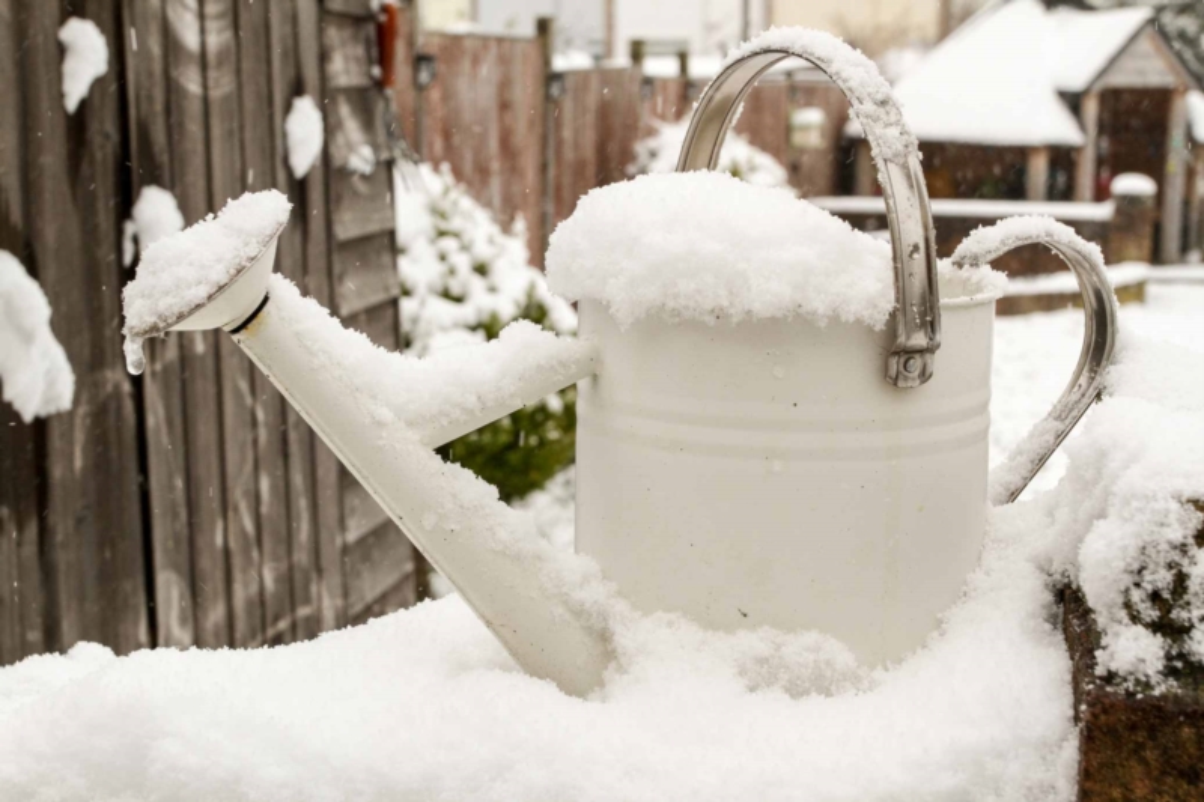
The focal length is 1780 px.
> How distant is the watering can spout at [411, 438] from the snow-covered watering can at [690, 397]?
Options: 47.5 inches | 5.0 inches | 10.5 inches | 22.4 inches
5.0 inches
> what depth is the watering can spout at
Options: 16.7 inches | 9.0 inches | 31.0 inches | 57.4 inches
31.0 inches
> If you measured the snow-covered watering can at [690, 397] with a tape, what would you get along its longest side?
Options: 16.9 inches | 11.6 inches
16.9 inches
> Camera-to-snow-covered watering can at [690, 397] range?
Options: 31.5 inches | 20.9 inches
31.5 inches
